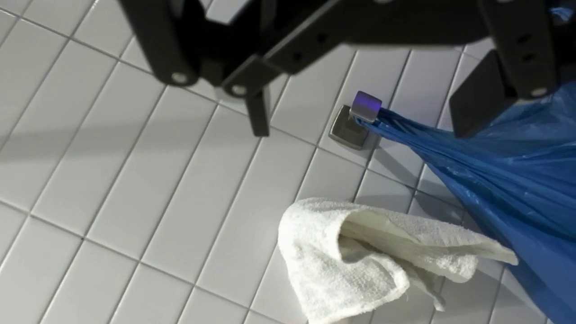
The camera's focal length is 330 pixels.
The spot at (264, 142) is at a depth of 35.8 cm.
